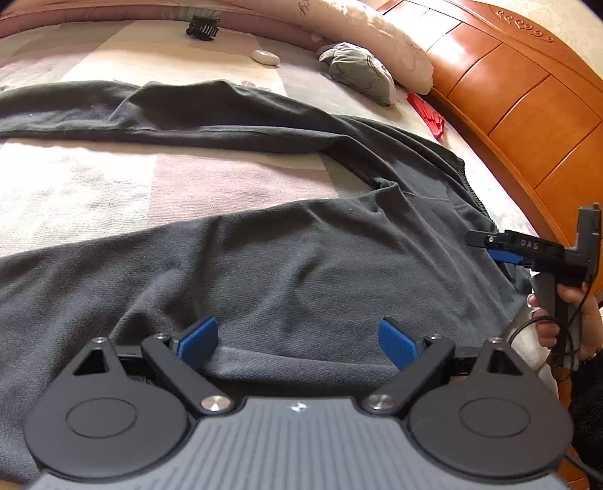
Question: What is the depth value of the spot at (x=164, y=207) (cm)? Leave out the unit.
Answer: 18.2

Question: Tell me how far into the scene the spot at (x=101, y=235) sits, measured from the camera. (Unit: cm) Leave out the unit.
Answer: 14.9

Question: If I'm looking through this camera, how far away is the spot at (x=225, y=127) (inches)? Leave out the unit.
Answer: 9.7

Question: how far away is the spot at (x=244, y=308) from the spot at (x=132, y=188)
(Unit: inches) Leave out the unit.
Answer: 4.9

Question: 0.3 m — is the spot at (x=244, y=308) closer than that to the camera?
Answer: yes

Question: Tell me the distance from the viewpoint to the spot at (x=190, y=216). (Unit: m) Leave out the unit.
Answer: 0.186

